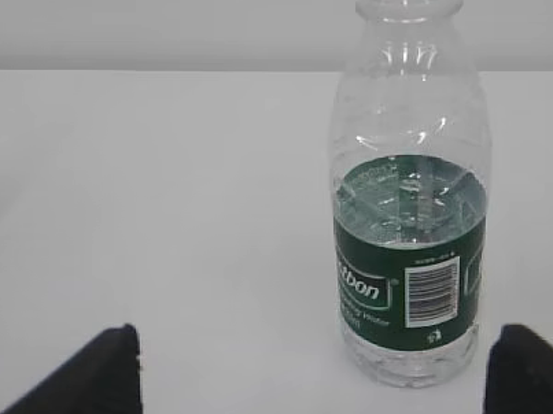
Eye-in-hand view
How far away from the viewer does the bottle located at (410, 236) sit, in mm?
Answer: 232 millimeters
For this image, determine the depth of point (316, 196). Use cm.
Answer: 40.9 centimeters
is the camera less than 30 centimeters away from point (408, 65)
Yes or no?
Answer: yes
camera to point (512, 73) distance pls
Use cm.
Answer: 51.1 centimeters
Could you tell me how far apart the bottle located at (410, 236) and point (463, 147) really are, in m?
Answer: 0.036 meters
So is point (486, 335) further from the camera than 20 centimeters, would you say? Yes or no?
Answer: yes
